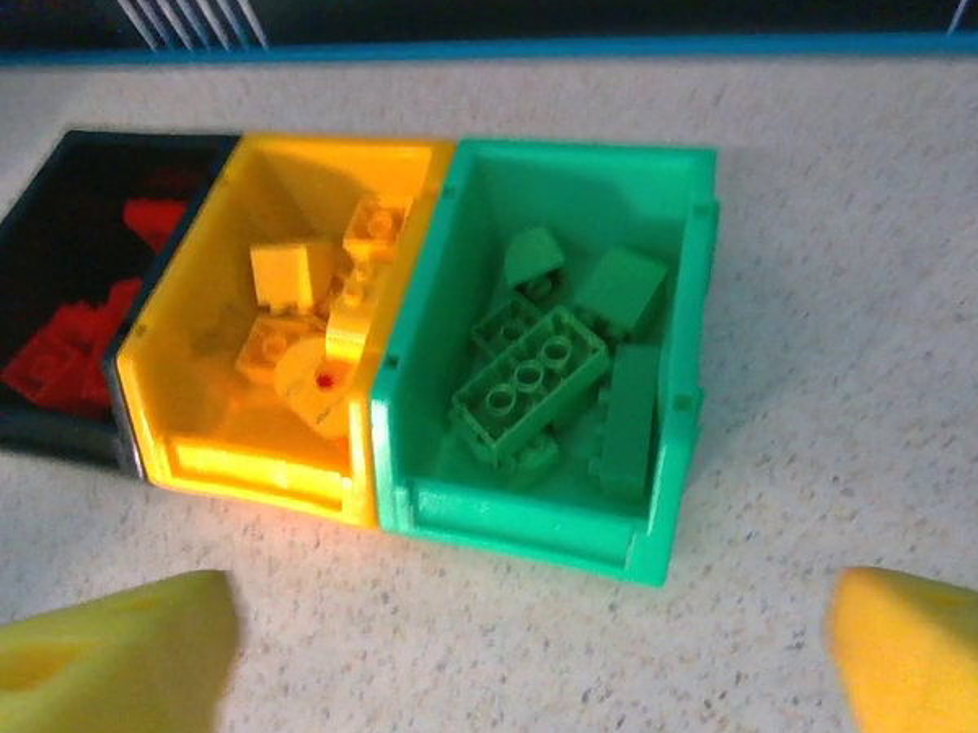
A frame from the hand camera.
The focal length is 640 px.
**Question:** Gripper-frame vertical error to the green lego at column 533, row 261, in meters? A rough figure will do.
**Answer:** 0.02 meters down

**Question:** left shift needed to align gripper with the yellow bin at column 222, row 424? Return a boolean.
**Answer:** True

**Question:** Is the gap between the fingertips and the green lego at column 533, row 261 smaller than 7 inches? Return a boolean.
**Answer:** False

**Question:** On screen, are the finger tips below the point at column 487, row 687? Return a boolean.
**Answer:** False

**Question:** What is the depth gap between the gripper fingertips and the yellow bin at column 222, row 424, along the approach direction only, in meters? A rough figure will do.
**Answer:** Approximately 0.21 meters

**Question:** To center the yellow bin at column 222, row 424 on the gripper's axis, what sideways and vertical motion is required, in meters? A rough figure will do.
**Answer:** 0.16 meters left; 0.10 meters down

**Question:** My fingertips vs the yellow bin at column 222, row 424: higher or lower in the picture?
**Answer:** Lower

